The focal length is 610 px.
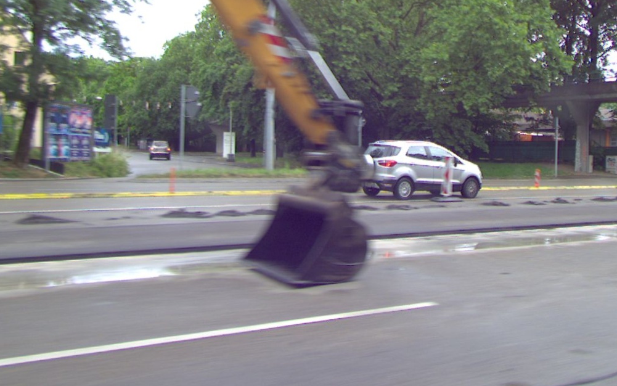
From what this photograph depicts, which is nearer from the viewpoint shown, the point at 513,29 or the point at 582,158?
the point at 513,29

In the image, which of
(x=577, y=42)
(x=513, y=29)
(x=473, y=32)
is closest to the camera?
(x=513, y=29)

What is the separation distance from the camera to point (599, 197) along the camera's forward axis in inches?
704

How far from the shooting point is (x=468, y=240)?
33.3 feet

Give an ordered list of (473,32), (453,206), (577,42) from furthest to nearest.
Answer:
(577,42)
(473,32)
(453,206)

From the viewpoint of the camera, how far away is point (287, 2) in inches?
261

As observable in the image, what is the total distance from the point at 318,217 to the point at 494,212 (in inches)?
284

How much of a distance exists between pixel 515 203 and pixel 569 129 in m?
34.8

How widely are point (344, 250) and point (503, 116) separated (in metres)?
56.0

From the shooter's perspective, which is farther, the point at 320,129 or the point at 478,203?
the point at 478,203

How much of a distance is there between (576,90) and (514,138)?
10808 mm

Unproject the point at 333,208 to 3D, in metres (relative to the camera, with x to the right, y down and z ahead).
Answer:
(0.27, 0.16, 6.67)

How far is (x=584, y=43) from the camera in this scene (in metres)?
48.5

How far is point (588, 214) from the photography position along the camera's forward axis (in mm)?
13511

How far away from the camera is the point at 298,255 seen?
782 centimetres

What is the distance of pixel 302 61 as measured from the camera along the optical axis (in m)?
6.83

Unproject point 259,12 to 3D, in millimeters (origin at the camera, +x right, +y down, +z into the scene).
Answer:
(-545, -1912, 6610)

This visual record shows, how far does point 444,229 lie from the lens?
11193 mm

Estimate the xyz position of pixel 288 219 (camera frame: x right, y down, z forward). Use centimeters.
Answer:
(-26, 33, 782)

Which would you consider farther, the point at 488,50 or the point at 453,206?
the point at 488,50

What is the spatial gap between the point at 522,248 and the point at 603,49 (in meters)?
49.0

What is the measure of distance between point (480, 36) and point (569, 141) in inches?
575

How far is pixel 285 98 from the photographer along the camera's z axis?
6.97 meters
